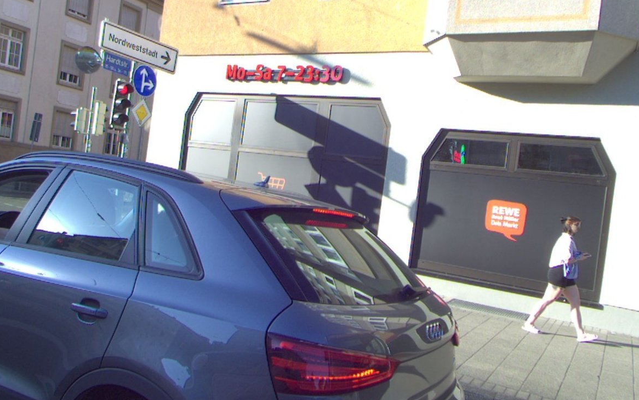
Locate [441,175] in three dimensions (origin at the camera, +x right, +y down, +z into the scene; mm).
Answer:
(2117, -414, 9451)

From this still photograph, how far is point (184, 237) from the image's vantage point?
129 inches

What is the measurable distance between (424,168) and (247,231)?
308 inches

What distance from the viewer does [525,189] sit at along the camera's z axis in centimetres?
882

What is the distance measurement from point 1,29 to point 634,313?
27913 mm

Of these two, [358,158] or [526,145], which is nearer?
[526,145]

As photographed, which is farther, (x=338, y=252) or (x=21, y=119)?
(x=21, y=119)

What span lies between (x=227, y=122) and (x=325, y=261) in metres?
9.40

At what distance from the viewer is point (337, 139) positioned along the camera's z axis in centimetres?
1041

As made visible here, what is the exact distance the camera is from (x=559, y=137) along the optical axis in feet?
28.3

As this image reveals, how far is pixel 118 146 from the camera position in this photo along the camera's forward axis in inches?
1268

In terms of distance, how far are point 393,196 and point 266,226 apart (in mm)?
7687

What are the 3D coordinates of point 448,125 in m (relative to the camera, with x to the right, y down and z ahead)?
(2.20, -1.23, 9.36)

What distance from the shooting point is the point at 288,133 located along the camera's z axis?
35.9ft

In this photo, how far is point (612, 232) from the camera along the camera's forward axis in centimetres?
815

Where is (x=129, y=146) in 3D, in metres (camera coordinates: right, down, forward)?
(-11.49, -3.09, 32.32)

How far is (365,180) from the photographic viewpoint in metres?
10.1

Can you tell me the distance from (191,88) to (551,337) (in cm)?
876

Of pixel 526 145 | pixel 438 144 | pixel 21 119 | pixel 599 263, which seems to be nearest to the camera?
pixel 599 263

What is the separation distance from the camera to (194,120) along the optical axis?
12.1 metres

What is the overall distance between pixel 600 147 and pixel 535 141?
934 mm

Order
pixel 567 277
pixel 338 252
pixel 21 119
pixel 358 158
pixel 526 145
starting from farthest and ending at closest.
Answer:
pixel 21 119 → pixel 358 158 → pixel 526 145 → pixel 567 277 → pixel 338 252

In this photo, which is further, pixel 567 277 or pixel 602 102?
pixel 602 102
